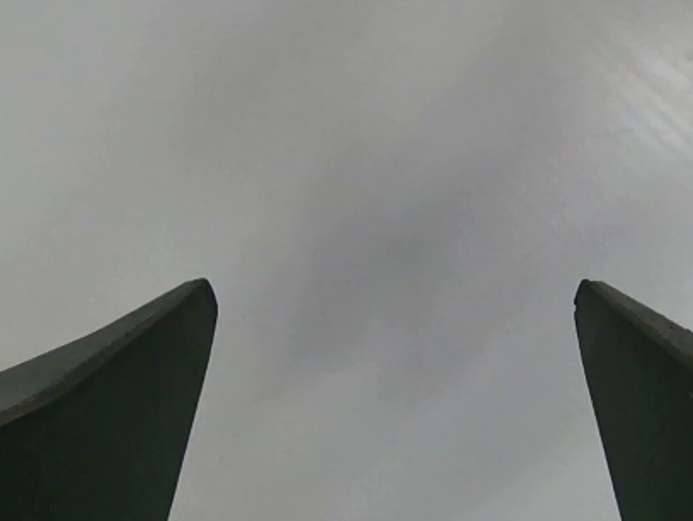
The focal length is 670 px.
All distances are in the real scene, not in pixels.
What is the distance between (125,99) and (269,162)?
7.1cm

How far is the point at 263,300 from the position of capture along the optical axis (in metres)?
0.280

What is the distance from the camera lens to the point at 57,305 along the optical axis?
1.036ft

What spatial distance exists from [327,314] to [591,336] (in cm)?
14.5

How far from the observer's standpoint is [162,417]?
12.5 cm

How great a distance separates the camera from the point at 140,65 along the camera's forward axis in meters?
0.280

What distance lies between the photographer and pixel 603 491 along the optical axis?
24.8 cm

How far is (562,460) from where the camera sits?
251 mm

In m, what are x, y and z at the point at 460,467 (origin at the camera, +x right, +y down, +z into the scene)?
(0.045, 0.081, 0.265)

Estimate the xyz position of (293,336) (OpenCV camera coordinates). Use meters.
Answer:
(-0.021, 0.031, 0.278)

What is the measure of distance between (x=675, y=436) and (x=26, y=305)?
299mm

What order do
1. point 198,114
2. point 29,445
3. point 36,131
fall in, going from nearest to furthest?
1. point 29,445
2. point 198,114
3. point 36,131

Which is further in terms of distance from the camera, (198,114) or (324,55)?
(198,114)

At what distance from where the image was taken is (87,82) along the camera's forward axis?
0.290 meters

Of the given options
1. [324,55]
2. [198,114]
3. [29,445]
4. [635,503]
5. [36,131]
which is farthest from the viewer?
[36,131]

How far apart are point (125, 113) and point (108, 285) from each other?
3.00 inches

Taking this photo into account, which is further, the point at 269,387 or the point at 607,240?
the point at 269,387

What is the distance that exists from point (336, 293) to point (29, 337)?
155 millimetres

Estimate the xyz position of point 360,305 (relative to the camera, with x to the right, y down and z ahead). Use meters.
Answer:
(0.006, 0.018, 0.266)

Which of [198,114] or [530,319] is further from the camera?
[198,114]

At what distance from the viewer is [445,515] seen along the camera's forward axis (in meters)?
0.271

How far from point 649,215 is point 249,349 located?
0.548 feet

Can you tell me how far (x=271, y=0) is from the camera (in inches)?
10.08
